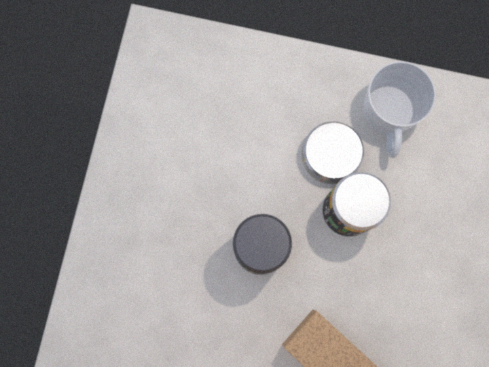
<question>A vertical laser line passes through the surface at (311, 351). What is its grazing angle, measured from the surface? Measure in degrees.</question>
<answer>90 deg.</answer>
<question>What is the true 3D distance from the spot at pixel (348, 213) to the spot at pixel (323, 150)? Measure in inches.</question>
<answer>4.8 inches.</answer>
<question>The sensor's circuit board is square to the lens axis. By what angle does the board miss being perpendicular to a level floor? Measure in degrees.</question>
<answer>81 deg.</answer>
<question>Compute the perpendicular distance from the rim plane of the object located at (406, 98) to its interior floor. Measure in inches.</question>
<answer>3.1 inches.</answer>
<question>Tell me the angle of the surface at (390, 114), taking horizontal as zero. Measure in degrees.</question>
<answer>0 deg.</answer>
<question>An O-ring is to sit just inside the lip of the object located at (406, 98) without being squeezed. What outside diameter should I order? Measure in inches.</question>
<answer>3.4 inches.</answer>
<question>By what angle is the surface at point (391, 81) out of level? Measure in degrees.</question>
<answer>83 deg.</answer>
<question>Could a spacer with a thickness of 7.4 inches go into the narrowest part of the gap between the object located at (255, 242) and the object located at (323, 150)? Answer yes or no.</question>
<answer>No.</answer>
